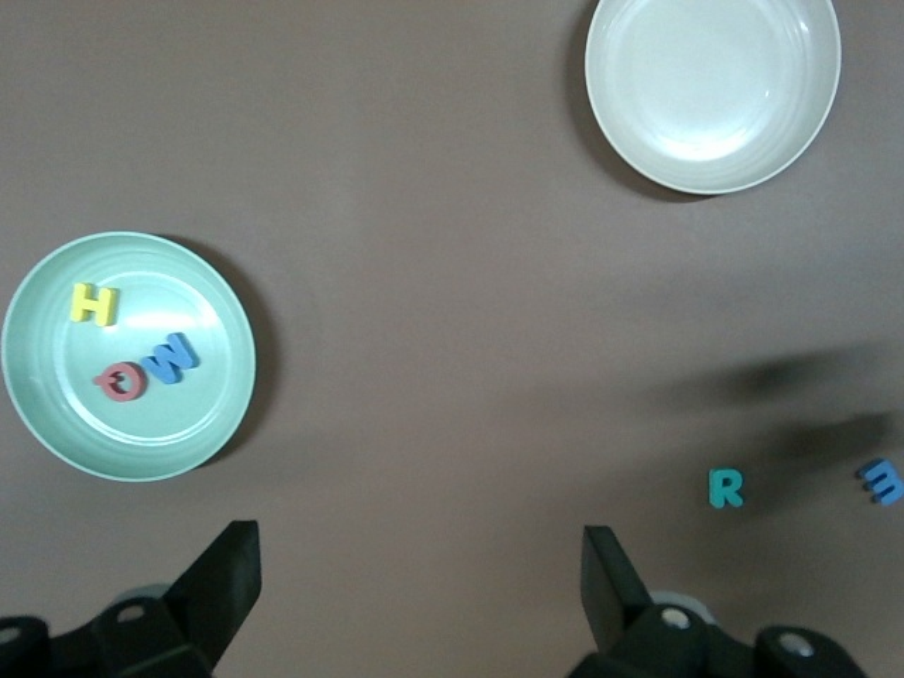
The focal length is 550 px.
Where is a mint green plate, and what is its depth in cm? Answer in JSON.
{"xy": [151, 437], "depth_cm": 45.5}
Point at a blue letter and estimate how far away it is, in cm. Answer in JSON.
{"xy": [726, 480], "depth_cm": 47.4}
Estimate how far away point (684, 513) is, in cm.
47.9
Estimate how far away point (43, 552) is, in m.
0.47
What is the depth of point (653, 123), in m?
0.44
